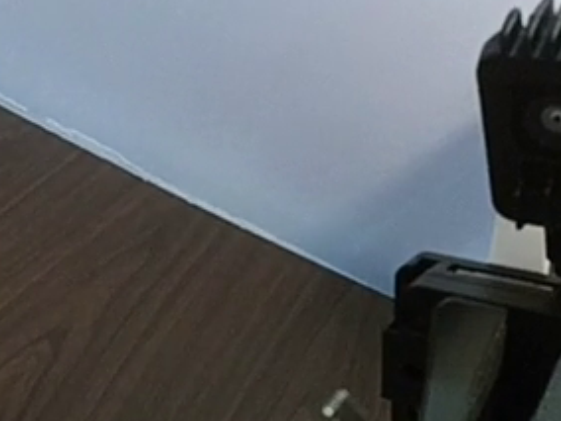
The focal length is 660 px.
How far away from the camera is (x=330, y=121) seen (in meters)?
0.654

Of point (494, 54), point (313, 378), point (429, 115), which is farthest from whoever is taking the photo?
point (429, 115)

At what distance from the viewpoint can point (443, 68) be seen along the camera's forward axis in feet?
1.978

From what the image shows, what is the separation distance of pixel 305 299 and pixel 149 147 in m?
0.243

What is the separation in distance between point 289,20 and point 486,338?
516mm

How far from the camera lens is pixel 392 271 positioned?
703 millimetres

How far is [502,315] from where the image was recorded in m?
0.162

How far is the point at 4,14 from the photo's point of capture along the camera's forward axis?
0.709 metres

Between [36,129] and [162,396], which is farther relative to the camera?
[36,129]

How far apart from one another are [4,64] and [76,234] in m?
0.297

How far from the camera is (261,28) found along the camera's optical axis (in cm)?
63.5

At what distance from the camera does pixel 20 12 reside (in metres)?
0.701

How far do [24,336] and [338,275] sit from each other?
0.322 meters

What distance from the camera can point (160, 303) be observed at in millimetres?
531

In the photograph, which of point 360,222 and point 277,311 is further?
point 360,222

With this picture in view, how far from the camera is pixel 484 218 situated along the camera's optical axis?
2.135 feet

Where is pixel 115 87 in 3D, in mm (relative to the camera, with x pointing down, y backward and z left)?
(-132, -704, 182)

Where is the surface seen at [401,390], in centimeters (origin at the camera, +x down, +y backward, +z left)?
(5.7, -20.2, -3.8)

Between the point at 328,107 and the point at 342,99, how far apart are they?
16 millimetres

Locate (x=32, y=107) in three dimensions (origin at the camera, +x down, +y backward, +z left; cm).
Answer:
(-11.3, -71.6, 28.3)

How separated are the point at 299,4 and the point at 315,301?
0.281 meters

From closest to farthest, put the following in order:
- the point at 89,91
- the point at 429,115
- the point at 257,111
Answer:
the point at 429,115 < the point at 257,111 < the point at 89,91

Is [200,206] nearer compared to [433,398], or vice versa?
[433,398]
